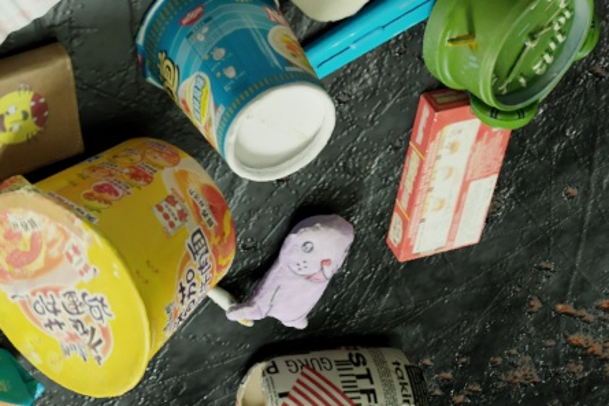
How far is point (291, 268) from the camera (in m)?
0.922
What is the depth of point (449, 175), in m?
0.949
